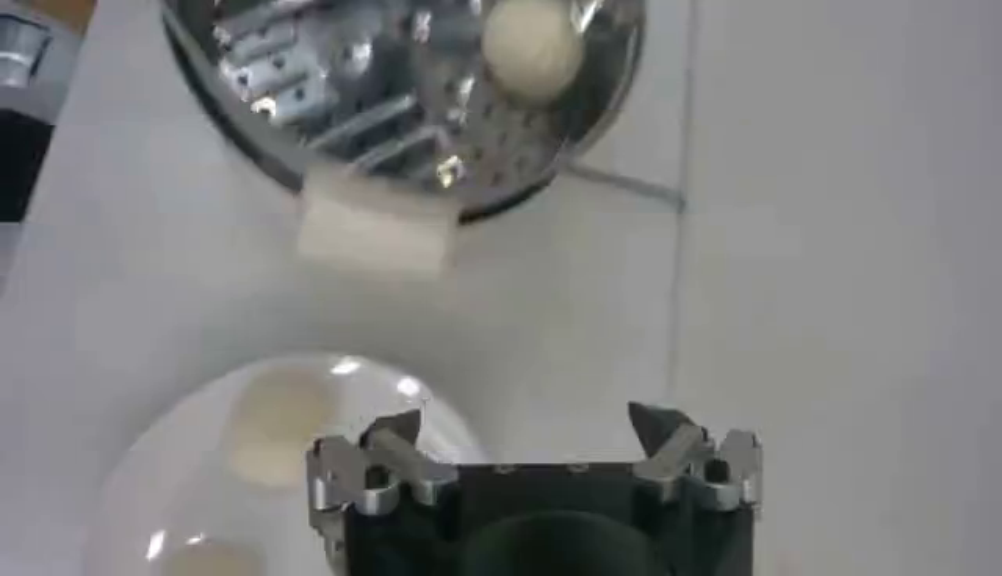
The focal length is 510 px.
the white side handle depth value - 28.0 cm.
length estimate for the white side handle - 8.3 cm.
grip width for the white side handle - 5.4 cm.
